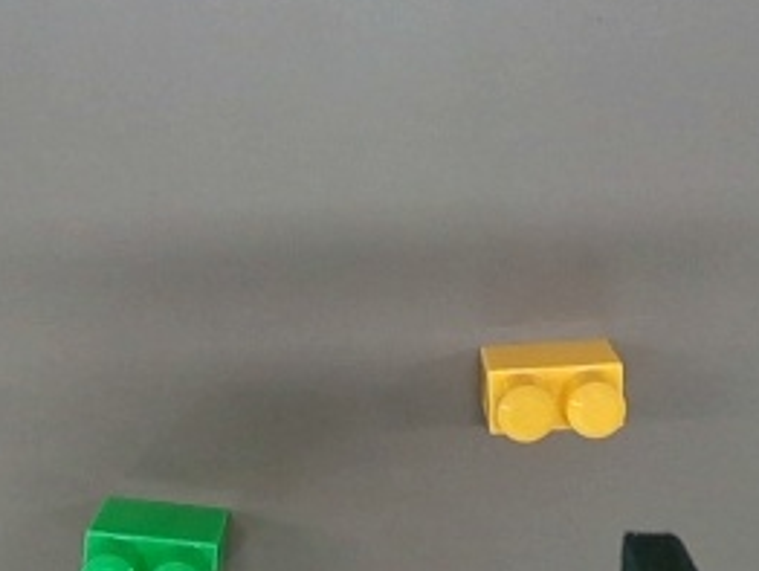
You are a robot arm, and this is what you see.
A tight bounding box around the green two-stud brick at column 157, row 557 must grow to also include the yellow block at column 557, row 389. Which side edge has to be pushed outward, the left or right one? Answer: right
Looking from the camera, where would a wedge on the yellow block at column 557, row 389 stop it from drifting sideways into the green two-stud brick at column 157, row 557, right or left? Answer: left
